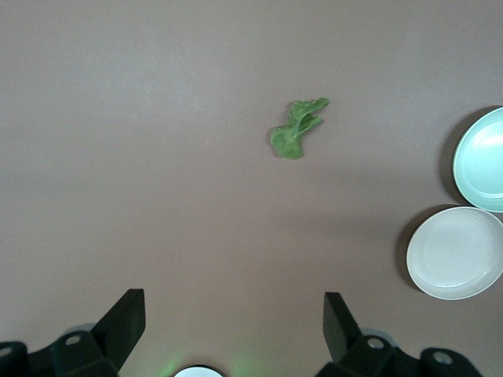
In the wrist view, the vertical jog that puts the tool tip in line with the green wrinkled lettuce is 0.127 m up.
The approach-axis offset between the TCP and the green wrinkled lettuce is 0.404 m.
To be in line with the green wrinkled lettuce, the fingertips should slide 0.067 m right.
